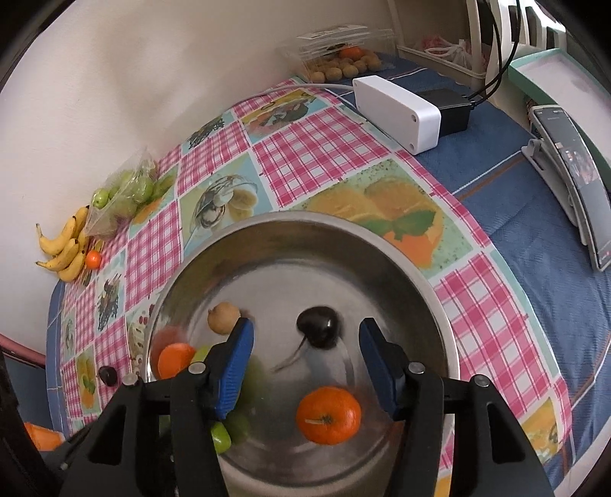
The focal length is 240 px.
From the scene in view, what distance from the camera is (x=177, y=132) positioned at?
0.366 meters

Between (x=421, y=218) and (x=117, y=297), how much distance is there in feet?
1.274

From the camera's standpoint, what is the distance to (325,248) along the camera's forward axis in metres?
0.162

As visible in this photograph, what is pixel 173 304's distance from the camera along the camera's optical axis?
0.593 ft

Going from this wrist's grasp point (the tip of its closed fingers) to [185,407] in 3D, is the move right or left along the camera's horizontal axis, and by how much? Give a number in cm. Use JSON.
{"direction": "left", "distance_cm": 3.8}

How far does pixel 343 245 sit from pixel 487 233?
11.8 centimetres

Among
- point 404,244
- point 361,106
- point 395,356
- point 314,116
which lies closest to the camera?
point 395,356

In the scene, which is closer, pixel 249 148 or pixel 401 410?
pixel 401 410

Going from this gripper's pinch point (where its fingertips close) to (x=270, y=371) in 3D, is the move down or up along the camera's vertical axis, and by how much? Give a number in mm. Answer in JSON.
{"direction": "down", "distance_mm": 42}

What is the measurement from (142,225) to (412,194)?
1.196 ft

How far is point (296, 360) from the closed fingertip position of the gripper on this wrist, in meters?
0.041

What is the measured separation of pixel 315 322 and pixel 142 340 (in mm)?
212

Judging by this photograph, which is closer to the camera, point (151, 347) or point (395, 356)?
point (395, 356)

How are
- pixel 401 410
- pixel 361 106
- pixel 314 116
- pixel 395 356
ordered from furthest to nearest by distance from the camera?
pixel 314 116
pixel 361 106
pixel 395 356
pixel 401 410

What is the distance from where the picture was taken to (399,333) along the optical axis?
0.434 feet

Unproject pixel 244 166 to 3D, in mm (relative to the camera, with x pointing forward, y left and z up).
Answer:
(259, 71, 115)

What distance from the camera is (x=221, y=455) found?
5.34 inches

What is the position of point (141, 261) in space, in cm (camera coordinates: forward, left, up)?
(26.5, 22.4, 0.2)

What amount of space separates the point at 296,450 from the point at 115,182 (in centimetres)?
54.3

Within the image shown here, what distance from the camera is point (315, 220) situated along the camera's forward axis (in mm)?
155

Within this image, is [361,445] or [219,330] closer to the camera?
[361,445]

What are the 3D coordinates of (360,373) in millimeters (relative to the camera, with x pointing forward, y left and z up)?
(136, -36, -71)

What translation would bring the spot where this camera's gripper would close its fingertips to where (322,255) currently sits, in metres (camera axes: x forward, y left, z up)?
(0.038, -0.012, 0.041)

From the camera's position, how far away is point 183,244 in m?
0.245

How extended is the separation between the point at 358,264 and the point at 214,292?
12.4 cm

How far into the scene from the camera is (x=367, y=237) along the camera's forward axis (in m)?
0.137

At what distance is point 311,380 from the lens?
0.145 metres
